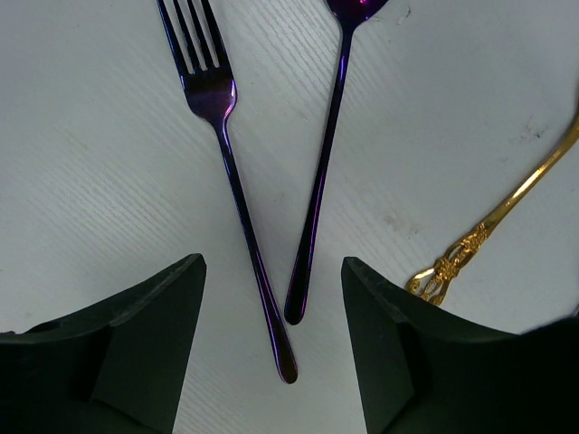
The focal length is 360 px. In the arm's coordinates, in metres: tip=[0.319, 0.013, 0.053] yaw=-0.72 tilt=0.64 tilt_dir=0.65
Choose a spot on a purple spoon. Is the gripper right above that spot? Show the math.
Purple spoon: pixel (321, 181)
Where the gripper would land: (265, 236)
Offset right in the image ≈ 0.029 m
Offset up in the image ≈ 0.029 m
Image right, in the arm's axes = (cos(yaw), sin(yaw)) = (cos(-0.72), sin(-0.72)) = (0.752, -0.659)
Image up, in the arm's axes = (-sin(yaw), cos(yaw)) = (0.659, 0.752)
Move = offset right · image right + offset up · image up = 0.029 · (0.752, -0.659) + 0.029 · (0.659, 0.752) = (0.041, 0.003) m
Goal = tip + move = (0.319, 0.013) + (0.041, 0.003) = (0.360, 0.016) m
Distance to move = √(0.041² + 0.003²) = 0.041 m
Lined up (within 0.02 m)? 0.041 ≥ 0.02, so no
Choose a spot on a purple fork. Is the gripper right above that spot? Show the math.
Purple fork: pixel (213, 95)
Where the gripper would land: (265, 236)
Offset right in the image ≈ -0.022 m
Offset up in the image ≈ 0.069 m
Image right, in the arm's axes = (cos(yaw), sin(yaw)) = (cos(-0.72), sin(-0.72)) = (0.752, -0.659)
Image up, in the arm's axes = (-sin(yaw), cos(yaw)) = (0.659, 0.752)
Move = offset right · image right + offset up · image up = -0.022 · (0.752, -0.659) + 0.069 · (0.659, 0.752) = (0.029, 0.066) m
Goal = tip + move = (0.319, 0.013) + (0.029, 0.066) = (0.348, 0.079) m
Distance to move = √(0.029² + 0.066²) = 0.072 m
Lined up (within 0.02 m)? 0.072 ≥ 0.02, so no
